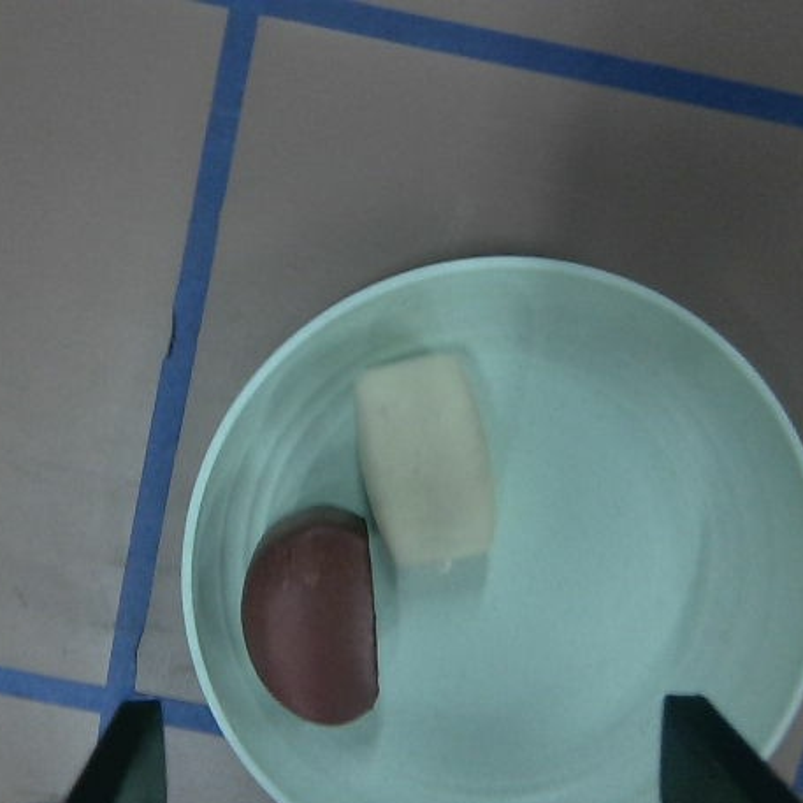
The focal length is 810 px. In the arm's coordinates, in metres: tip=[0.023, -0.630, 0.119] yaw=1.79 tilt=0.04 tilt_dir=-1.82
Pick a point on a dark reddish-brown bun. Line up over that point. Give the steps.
Dark reddish-brown bun: pixel (313, 617)
Where the gripper would land: (391, 564)
Offset right in the image: about -0.024 m
Offset up in the image: about -0.005 m
Image right, in the arm's axes = (cos(yaw), sin(yaw)) = (cos(1.79), sin(1.79)) = (-0.217, 0.976)
Image up, in the arm's axes = (-sin(yaw), cos(yaw)) = (-0.976, -0.217)
Move = offset right * image right + offset up * image up = -0.024 * (-0.217, 0.976) + (-0.005) * (-0.976, -0.217) = (0.010, -0.022) m
Goal = tip + move = (0.023, -0.630) + (0.010, -0.022) = (0.033, -0.652) m
Length of the move = sqrt(0.010^2 + (-0.022)^2) = 0.024 m
Lined up already (within 0.02 m)? 0.024 >= 0.02, so no
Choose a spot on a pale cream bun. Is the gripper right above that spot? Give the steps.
Pale cream bun: pixel (429, 457)
Where the gripper would land: (391, 564)
Offset right in the image: about 0.012 m
Offset up in the image: about 0.038 m
Image right, in the arm's axes = (cos(yaw), sin(yaw)) = (cos(1.79), sin(1.79)) = (-0.217, 0.976)
Image up, in the arm's axes = (-sin(yaw), cos(yaw)) = (-0.976, -0.217)
Move = offset right * image right + offset up * image up = 0.012 * (-0.217, 0.976) + 0.038 * (-0.976, -0.217) = (-0.040, 0.003) m
Goal = tip + move = (0.023, -0.630) + (-0.040, 0.003) = (-0.017, -0.627) m
Length of the move = sqrt((-0.040)^2 + 0.003^2) = 0.040 m
Lined up (within 0.02 m)? 0.040 >= 0.02, so no
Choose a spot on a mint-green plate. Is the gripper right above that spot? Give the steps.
Mint-green plate: pixel (619, 580)
Where the gripper would land: (391, 564)
Offset right in the image: about 0.076 m
Offset up in the image: about -0.006 m
Image right, in the arm's axes = (cos(yaw), sin(yaw)) = (cos(1.79), sin(1.79)) = (-0.217, 0.976)
Image up, in the arm's axes = (-sin(yaw), cos(yaw)) = (-0.976, -0.217)
Move = offset right * image right + offset up * image up = 0.076 * (-0.217, 0.976) + (-0.006) * (-0.976, -0.217) = (-0.011, 0.075) m
Goal = tip + move = (0.023, -0.630) + (-0.011, 0.075) = (0.012, -0.555) m
Length of the move = sqrt((-0.011)^2 + 0.075^2) = 0.076 m
Lined up (within 0.02 m)? 0.076 >= 0.02, so no
